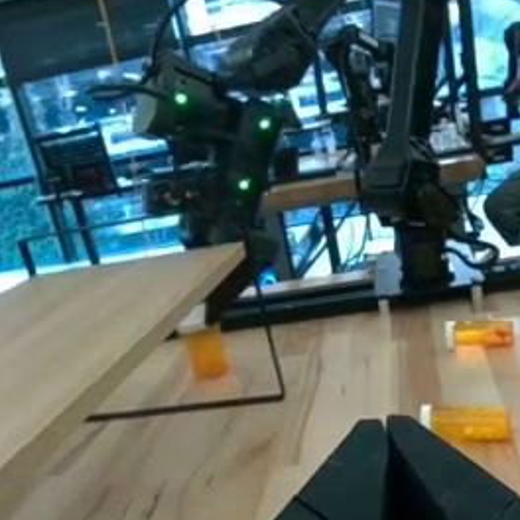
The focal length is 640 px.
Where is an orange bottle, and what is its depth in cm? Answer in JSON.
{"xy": [487, 331], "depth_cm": 60.3}
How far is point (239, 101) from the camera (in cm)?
58.3
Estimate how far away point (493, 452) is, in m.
0.441
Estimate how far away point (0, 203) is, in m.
4.413
